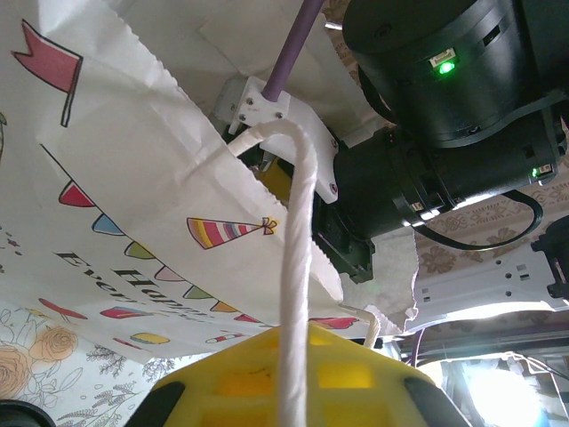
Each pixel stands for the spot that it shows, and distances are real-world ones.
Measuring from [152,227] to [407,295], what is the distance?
0.584 ft

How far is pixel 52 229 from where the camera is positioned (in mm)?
121

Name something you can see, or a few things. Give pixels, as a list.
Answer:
- rope handle (298,231)

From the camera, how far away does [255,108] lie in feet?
0.52

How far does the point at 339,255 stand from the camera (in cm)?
18.7

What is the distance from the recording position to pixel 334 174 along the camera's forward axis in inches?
7.94

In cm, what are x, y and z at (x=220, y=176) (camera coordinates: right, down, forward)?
(-1.8, -1.0, 9.4)

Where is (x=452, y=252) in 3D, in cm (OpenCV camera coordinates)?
(34.5, 8.0, 72.2)

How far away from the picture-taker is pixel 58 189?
10.1 centimetres

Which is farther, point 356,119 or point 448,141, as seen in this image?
point 356,119

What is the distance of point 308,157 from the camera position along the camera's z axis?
0.262 ft

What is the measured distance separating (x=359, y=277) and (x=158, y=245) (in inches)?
5.01

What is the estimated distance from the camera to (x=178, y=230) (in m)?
0.11

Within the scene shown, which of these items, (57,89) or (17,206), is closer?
(57,89)

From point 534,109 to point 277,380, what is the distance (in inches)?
5.55

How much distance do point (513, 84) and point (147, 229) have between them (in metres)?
0.14

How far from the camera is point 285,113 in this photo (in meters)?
0.17

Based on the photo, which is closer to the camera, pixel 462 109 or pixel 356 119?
pixel 462 109
